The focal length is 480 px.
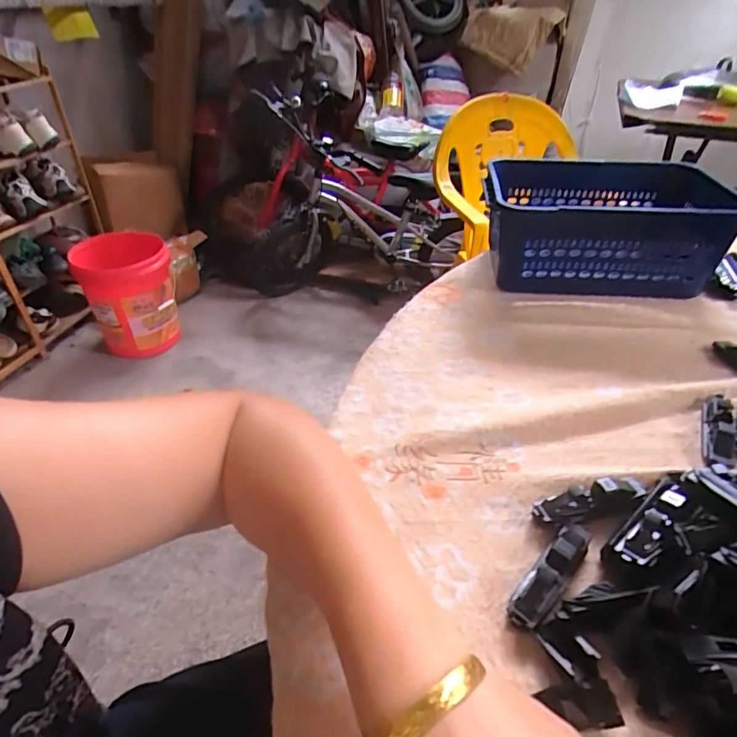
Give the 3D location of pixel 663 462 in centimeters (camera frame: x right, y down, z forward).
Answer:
(21.4, 6.8, 34.7)

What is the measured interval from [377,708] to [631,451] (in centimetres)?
27.6

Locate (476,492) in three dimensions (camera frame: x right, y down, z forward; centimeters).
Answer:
(7.3, 8.4, 32.7)

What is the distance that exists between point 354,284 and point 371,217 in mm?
280

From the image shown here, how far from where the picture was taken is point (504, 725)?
0.16 m

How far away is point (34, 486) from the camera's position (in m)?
0.21

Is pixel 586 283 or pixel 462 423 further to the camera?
pixel 586 283

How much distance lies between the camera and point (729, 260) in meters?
0.56

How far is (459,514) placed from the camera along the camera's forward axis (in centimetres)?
31.4

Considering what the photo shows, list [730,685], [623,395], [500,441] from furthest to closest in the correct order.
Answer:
[623,395] > [500,441] > [730,685]

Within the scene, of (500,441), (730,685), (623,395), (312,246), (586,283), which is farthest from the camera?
(312,246)

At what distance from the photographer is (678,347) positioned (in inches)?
18.16

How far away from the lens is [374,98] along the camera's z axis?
1.74 meters

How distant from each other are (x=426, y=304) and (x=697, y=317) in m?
0.28

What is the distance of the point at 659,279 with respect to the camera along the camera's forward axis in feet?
1.71

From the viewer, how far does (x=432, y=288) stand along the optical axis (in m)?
0.55

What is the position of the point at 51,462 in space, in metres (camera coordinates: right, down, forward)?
(-0.144, 0.043, 0.219)

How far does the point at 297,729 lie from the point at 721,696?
191 mm

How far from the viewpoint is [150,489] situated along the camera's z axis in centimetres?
25.0

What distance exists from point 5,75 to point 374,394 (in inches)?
53.57

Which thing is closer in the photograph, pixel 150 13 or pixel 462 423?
pixel 462 423

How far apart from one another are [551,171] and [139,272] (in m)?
1.24

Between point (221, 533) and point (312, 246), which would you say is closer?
point (221, 533)
